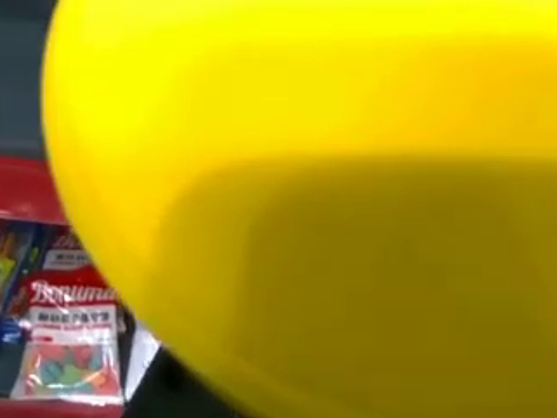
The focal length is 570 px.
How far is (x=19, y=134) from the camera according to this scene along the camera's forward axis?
0.37 metres

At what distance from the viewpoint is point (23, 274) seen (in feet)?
2.46

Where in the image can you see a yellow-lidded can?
(455, 191)

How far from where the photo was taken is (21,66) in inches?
16.56

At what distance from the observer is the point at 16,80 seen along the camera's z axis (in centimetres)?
41.0

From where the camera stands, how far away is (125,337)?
0.72 metres
